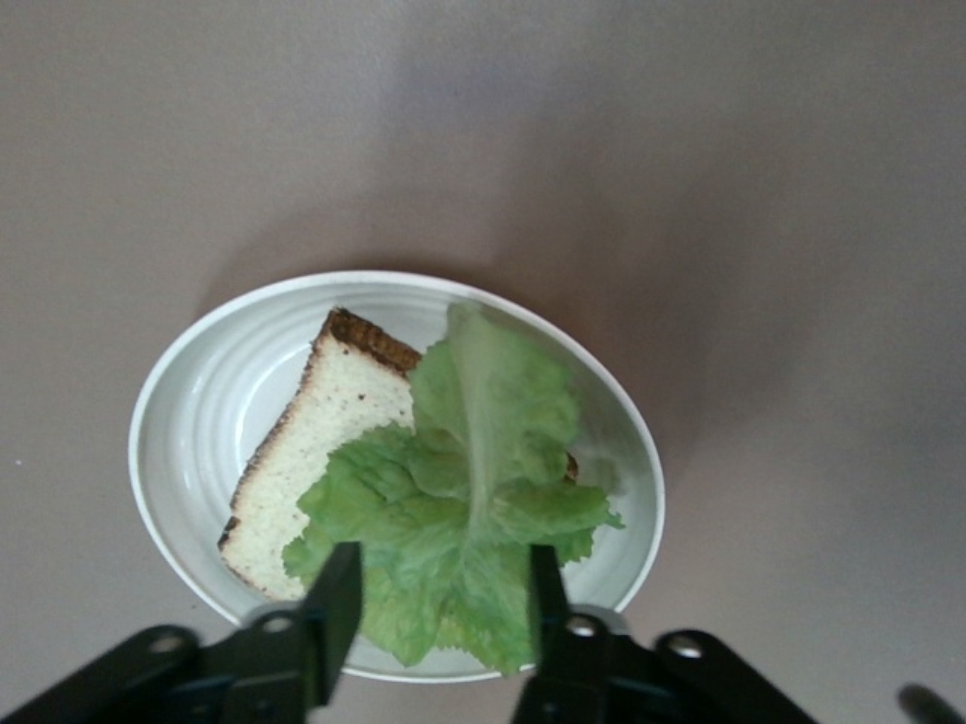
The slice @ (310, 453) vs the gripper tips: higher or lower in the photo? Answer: higher
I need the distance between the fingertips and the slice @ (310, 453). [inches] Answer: 3.2 inches
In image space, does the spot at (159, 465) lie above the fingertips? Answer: yes
